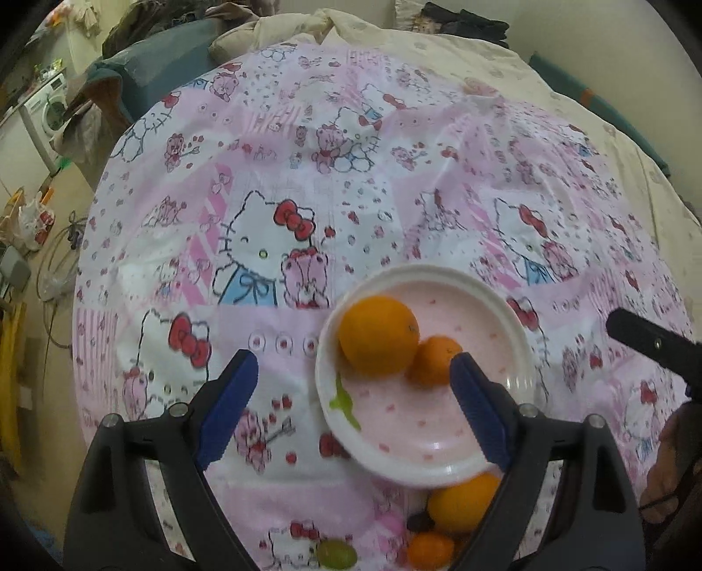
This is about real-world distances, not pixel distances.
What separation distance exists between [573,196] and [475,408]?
52.6 cm

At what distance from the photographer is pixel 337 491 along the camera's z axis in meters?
0.16

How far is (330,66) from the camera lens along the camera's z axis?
1.358 ft

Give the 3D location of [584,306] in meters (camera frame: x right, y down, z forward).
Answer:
(0.303, 0.033, 0.256)

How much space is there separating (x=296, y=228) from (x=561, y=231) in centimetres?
37.2

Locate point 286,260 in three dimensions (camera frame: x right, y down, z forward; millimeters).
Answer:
(-62, -20, 248)

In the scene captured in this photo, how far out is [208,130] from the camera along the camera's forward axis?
293 millimetres

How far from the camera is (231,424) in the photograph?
0.258 feet

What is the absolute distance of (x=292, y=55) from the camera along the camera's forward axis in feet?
1.33

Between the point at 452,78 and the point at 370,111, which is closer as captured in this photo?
the point at 370,111

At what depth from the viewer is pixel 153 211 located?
0.23 m

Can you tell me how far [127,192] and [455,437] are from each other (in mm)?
432

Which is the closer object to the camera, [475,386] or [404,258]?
[475,386]

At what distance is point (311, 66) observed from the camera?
0.41 meters

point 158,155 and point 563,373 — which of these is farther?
point 158,155

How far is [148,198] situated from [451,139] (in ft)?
1.35

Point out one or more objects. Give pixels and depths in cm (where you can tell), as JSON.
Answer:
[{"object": "green grape", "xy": [336, 554]}, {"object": "small orange", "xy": [435, 360], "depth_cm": 20.2}, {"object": "cream blanket", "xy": [439, 57], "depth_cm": 69.2}, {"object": "pink patterned cloth", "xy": [307, 185], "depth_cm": 29.7}, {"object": "large orange", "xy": [377, 336], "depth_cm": 18.8}]

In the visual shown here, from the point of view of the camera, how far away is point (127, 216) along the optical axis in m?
0.23
